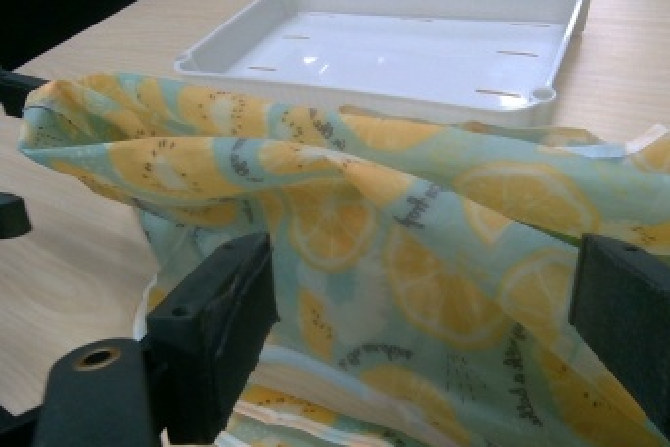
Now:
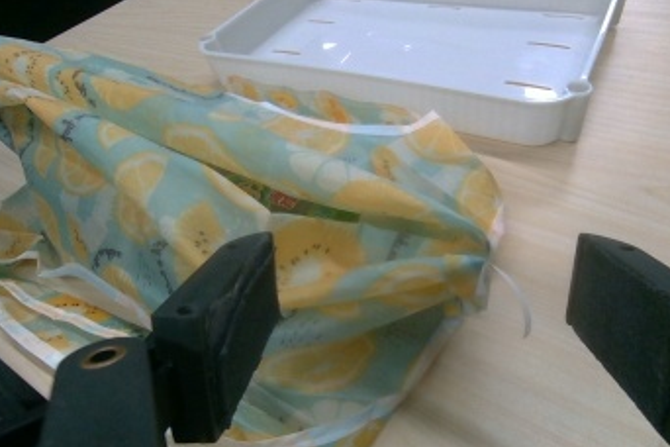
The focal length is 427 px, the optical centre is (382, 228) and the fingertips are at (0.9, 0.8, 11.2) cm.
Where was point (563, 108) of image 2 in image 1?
[530, 115]
